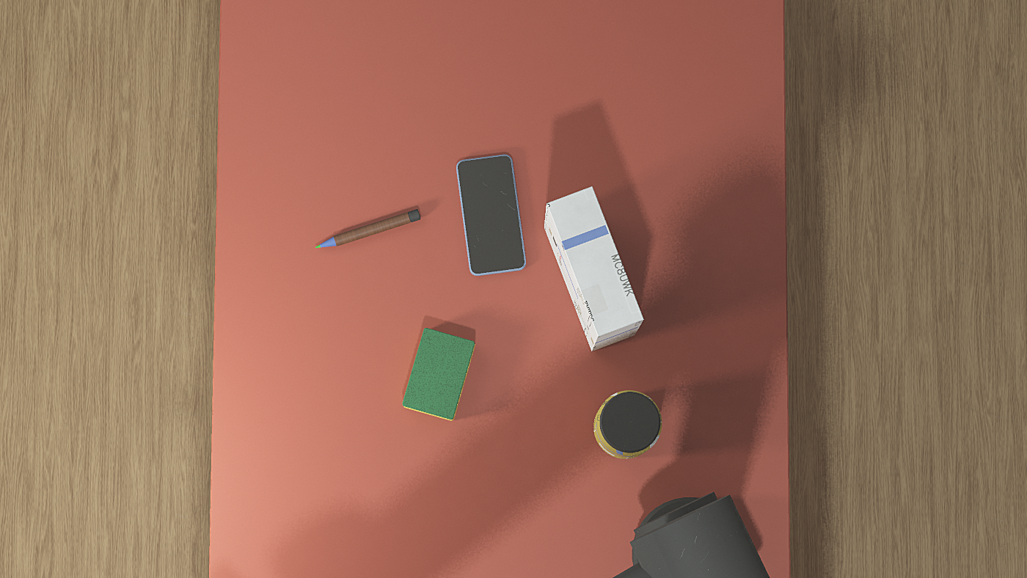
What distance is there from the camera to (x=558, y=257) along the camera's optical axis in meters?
2.684

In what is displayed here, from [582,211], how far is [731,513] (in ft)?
1.885

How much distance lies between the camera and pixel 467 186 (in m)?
2.736

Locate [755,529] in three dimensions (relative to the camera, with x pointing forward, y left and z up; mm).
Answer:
(2695, -296, -294)

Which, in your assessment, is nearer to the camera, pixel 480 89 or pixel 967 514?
pixel 480 89

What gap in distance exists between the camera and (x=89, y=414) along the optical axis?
11.365 ft

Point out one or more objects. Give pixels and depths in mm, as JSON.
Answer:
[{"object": "marker", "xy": [372, 229], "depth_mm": 2724}, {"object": "phone", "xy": [491, 215], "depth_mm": 2731}]

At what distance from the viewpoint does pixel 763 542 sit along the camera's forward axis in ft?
8.836

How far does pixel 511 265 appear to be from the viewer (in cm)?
272.4

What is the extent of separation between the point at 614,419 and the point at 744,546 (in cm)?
54.1

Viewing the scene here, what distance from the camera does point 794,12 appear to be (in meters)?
3.540

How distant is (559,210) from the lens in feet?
8.343

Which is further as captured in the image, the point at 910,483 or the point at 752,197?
the point at 910,483

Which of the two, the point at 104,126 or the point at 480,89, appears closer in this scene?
the point at 480,89

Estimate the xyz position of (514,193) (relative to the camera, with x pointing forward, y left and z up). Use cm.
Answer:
(273.5, -0.1, 11.9)

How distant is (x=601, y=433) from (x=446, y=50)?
53.4 cm

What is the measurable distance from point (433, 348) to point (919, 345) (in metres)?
1.082

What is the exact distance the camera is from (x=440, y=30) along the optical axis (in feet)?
9.078
